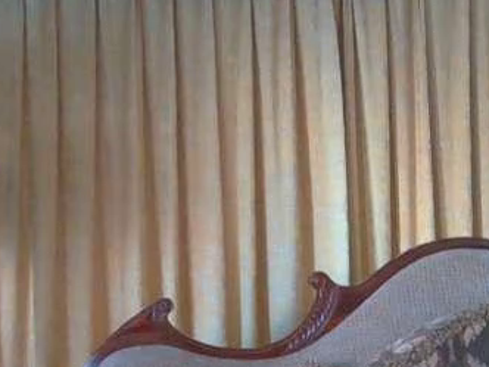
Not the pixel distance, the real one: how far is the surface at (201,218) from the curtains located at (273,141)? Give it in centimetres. It's about 47.0 centimetres.
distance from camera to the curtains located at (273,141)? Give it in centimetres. Maybe 267.8 centimetres.
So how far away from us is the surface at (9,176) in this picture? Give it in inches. Approximately 98.8 inches.
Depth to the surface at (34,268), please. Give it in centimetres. Somewhere near 247.4 centimetres.
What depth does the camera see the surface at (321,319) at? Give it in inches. 82.1 inches.
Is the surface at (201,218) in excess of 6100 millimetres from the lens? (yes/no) no
